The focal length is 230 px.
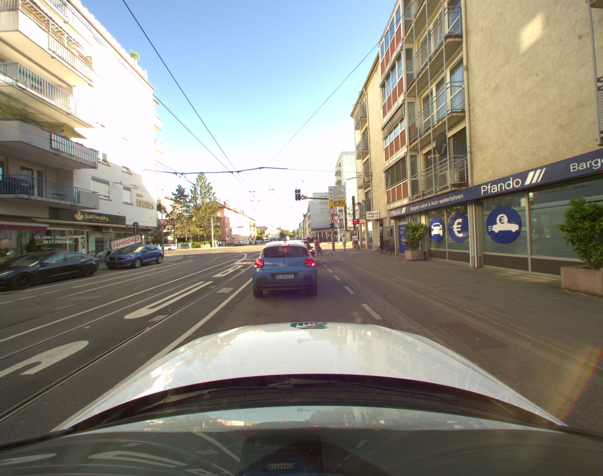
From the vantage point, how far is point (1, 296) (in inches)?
310

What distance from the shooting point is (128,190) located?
20.4 meters

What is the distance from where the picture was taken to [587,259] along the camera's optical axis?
460 cm

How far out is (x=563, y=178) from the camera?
509 cm

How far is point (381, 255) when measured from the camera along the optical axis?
1472 centimetres

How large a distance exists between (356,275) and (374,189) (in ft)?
37.2

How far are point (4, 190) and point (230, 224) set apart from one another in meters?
63.9

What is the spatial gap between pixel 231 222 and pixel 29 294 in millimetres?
70845

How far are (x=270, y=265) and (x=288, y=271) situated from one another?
47cm

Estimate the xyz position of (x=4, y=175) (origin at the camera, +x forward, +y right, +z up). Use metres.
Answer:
(12.81, -17.09, 3.42)

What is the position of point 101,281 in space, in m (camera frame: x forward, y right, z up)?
(10.11, -9.14, -1.96)

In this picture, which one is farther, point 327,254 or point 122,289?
point 327,254

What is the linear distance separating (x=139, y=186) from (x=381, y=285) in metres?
24.4

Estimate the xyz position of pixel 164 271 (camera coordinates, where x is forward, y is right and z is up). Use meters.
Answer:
(11.83, -7.43, -1.82)

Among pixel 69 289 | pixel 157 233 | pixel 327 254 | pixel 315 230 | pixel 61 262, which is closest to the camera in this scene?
pixel 69 289

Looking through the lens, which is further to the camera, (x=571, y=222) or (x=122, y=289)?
(x=122, y=289)

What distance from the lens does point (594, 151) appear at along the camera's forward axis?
455 centimetres

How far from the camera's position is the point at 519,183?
6.12 meters

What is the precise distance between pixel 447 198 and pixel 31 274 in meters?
17.3

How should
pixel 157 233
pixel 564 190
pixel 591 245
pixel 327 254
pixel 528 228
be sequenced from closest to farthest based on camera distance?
1. pixel 591 245
2. pixel 528 228
3. pixel 564 190
4. pixel 327 254
5. pixel 157 233

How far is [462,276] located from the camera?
6953 millimetres

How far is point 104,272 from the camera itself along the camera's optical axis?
1378 centimetres

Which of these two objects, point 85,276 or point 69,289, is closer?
point 69,289
